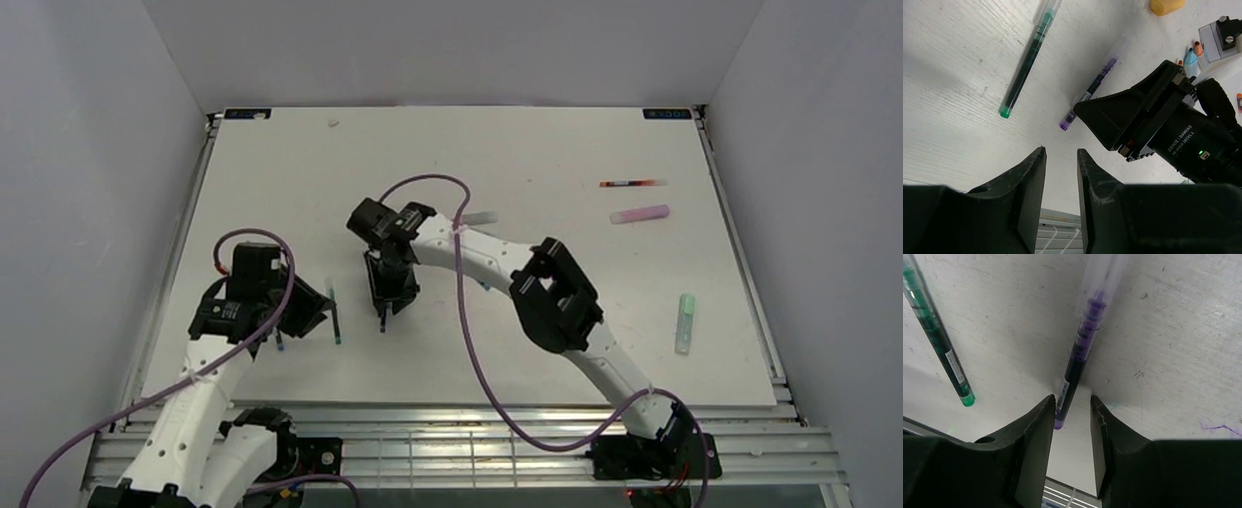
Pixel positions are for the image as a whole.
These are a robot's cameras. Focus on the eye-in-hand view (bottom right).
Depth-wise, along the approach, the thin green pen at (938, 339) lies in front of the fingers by 2.5 centimeters.
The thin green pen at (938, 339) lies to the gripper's left.
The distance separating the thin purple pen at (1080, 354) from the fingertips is 4.4 centimeters.
